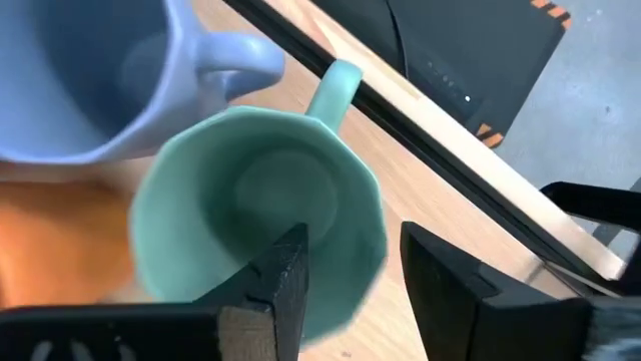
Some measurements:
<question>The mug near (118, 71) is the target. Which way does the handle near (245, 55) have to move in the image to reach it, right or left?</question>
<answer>left</answer>
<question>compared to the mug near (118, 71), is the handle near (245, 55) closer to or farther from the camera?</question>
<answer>closer</answer>
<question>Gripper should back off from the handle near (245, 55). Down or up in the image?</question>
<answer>down</answer>
